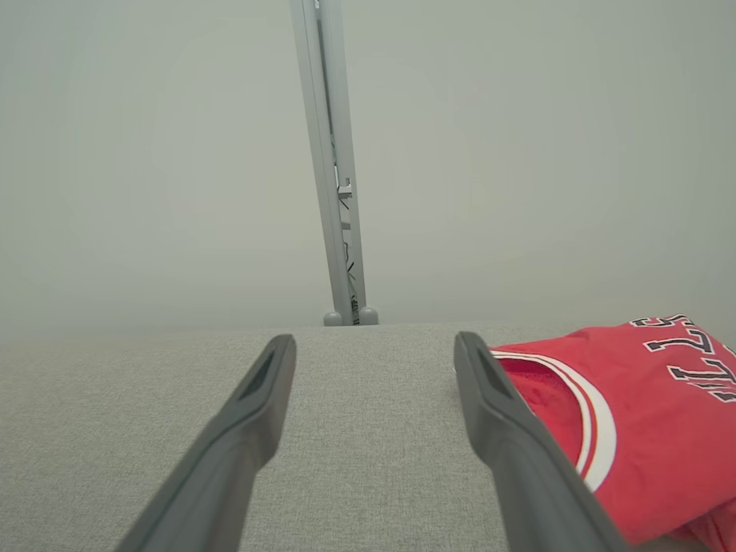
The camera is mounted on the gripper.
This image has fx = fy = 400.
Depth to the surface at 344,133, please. 707mm
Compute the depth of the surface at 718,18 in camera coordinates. 593mm
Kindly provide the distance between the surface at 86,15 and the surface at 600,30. 815mm
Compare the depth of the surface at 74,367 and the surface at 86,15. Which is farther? The surface at 86,15
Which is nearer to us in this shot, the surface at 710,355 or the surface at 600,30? The surface at 710,355
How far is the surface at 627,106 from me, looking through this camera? 653mm
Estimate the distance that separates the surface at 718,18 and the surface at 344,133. 598mm
